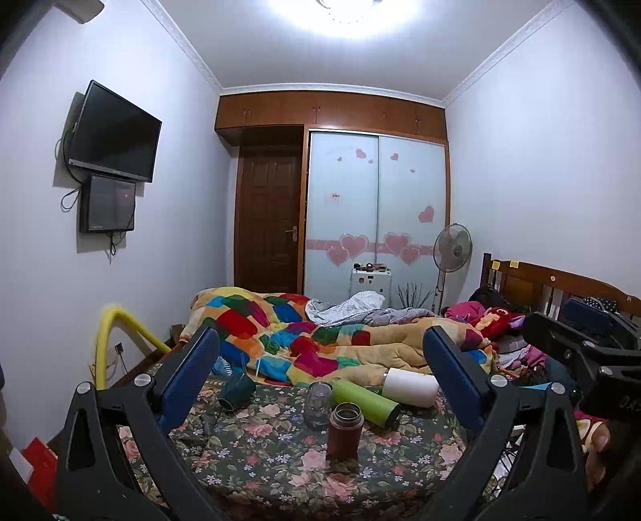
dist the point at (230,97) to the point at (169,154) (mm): 1230
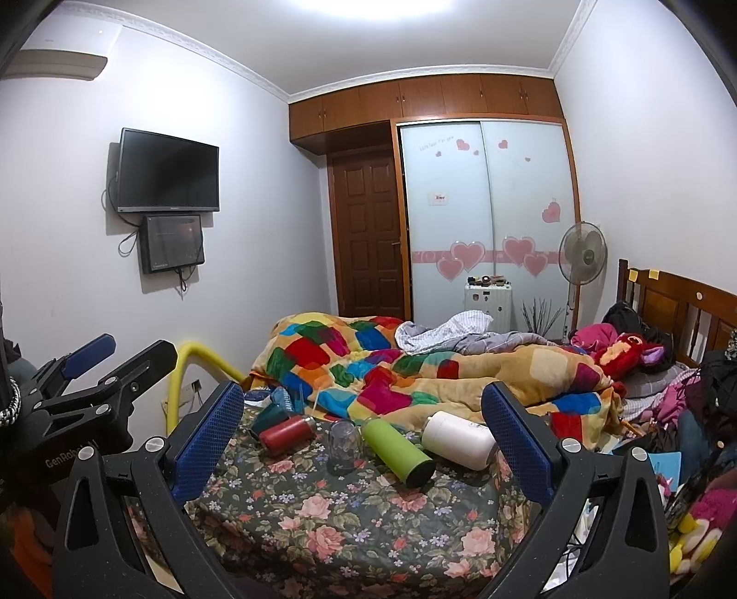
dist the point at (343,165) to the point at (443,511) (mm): 3246
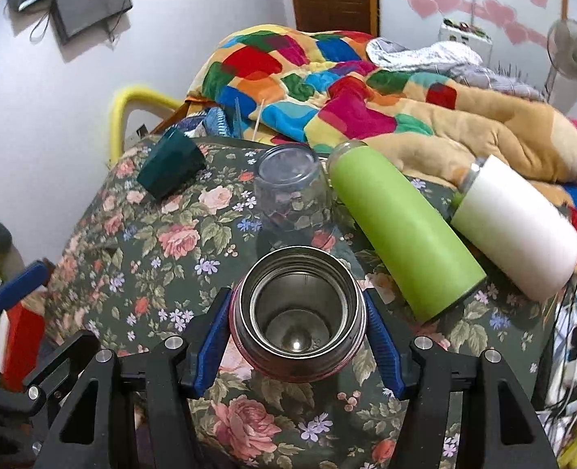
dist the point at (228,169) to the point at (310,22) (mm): 2702
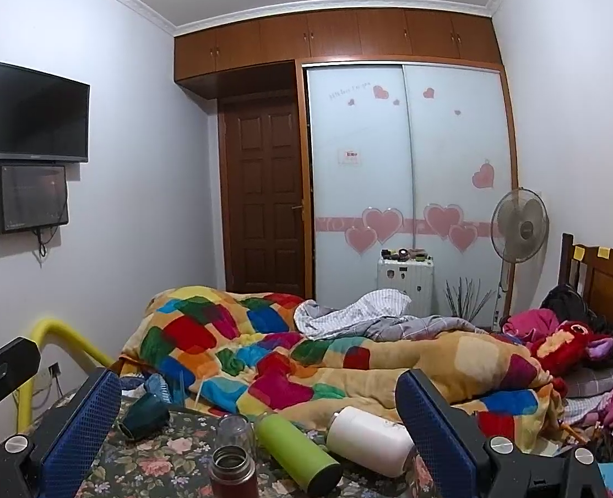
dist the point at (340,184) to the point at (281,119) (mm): 1049
